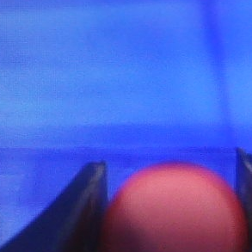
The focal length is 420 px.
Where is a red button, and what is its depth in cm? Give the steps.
Location: (175, 226)
Edges: (102, 227), (248, 227)
Size in the image = 248 - 102 = 146 px
True size ≈ 3.4 cm
Distance = focal length · true size / size in the image = 420 · 3.4 / 146 = 9.8 cm
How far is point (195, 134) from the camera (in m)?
0.137
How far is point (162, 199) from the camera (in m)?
0.100
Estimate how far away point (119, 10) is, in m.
0.072
